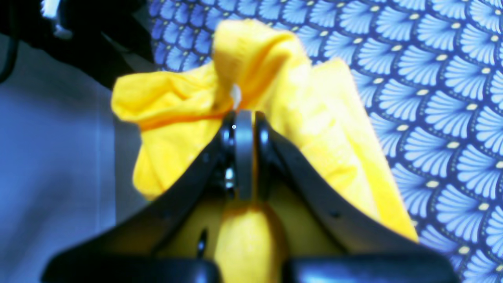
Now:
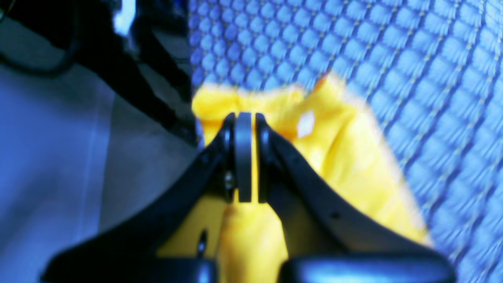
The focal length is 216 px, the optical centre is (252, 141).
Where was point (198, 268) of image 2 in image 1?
on the gripper
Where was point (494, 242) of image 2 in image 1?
out of view
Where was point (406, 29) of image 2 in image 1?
out of view
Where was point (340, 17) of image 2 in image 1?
out of view
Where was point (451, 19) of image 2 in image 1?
out of view
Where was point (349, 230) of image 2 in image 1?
on the gripper
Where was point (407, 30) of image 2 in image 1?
out of view
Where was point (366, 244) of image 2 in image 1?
on the gripper
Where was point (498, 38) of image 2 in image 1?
out of view
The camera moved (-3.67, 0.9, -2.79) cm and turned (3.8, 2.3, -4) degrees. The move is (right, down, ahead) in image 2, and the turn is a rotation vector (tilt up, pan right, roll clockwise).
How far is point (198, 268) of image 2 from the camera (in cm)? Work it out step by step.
Match in image 1: it moves with the camera, so can't triangulate
Depth ≈ 3.8 cm
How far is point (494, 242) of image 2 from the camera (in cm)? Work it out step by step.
Match in image 1: out of view, so can't triangulate
Depth ≈ 14.6 cm
